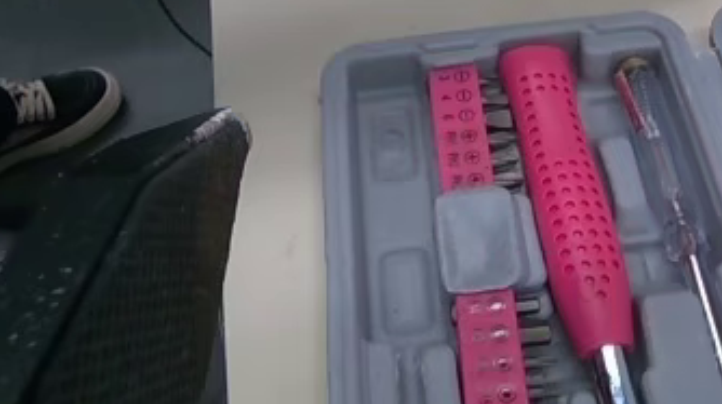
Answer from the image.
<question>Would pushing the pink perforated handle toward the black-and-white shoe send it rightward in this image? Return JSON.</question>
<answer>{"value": "no"}</answer>
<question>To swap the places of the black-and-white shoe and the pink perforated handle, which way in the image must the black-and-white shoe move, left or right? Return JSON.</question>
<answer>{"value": "right"}</answer>
